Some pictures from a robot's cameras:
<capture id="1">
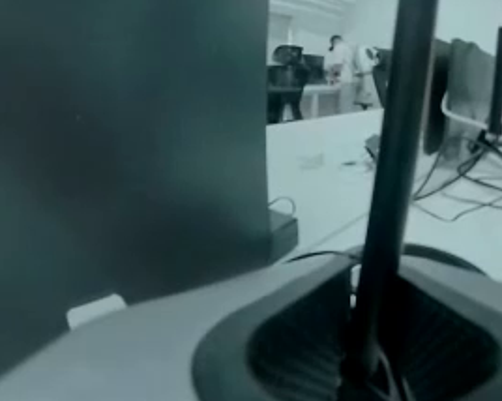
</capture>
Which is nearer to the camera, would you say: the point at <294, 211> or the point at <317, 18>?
The point at <294, 211>.
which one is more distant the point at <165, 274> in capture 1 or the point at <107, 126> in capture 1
The point at <165, 274> in capture 1.
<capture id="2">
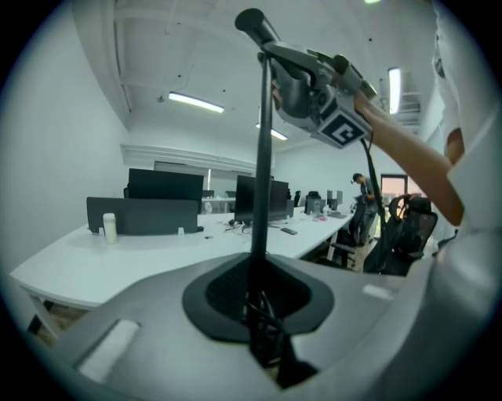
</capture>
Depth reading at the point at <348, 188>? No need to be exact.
About 2933 mm.
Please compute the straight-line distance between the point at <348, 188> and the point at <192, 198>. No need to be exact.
About 3923 mm.
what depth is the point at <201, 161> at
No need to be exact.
About 3748 mm.
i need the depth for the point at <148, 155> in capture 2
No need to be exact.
About 2719 mm.
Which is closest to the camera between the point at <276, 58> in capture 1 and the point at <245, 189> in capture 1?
The point at <245, 189> in capture 1.
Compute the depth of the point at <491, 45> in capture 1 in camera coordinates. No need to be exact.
About 2243 mm.
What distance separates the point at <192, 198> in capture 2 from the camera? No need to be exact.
About 1030 mm.
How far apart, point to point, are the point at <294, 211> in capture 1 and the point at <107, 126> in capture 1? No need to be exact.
About 269 mm.
